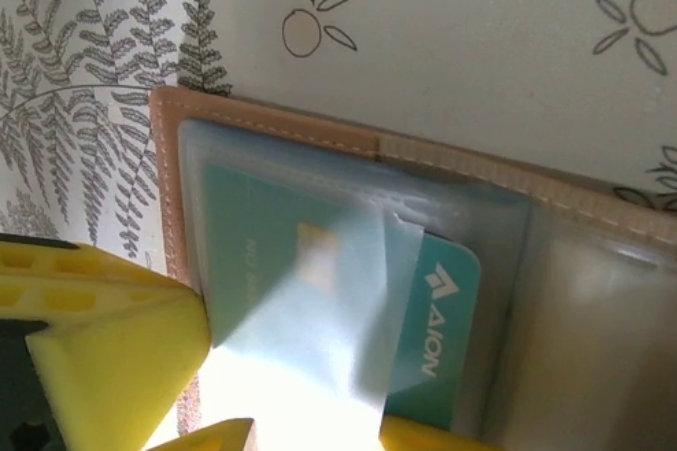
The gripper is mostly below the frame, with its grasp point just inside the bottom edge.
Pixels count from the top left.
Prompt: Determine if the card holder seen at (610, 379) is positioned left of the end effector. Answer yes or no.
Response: no

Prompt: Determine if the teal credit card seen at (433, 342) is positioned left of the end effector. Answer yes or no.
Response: no

